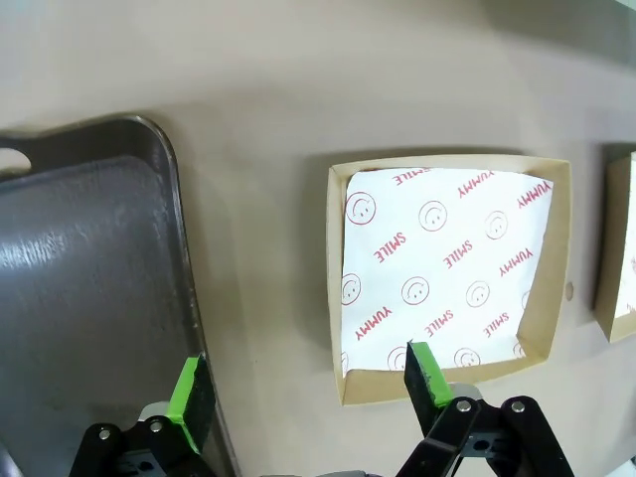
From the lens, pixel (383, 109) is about 18.3 cm away.
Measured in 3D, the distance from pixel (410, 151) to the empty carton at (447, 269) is 7.3 cm.
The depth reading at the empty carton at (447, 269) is 20.5 cm.
